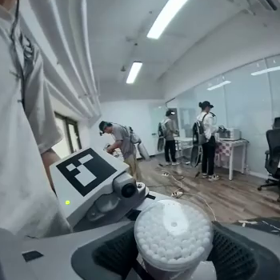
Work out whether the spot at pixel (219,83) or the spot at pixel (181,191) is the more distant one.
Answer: the spot at pixel (219,83)
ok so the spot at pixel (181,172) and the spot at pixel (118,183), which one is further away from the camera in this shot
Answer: the spot at pixel (181,172)
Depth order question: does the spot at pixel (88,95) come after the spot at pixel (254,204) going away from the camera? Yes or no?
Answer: yes
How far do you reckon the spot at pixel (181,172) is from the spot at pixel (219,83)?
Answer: about 2.66 m
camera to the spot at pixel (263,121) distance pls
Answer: about 1.66 m
